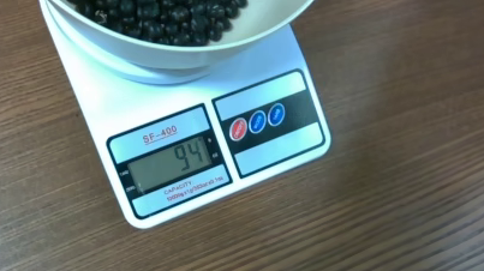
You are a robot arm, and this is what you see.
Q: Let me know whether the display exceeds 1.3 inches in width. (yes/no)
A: No.
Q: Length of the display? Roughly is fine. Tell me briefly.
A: Around 2 inches long.
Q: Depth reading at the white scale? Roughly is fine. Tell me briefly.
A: About 10 inches.
